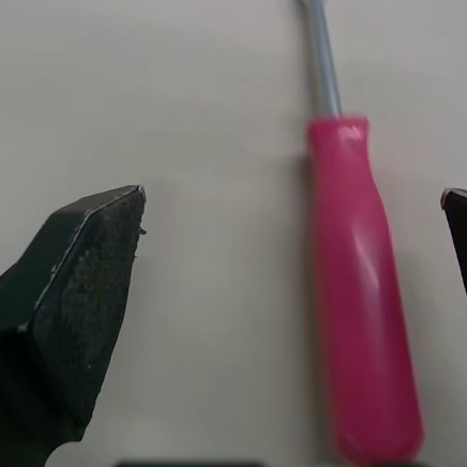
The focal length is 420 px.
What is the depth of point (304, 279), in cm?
11.3
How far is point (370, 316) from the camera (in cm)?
9.5
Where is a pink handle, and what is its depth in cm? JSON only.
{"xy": [376, 427], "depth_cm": 8.7}
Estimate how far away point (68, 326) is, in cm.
6.1
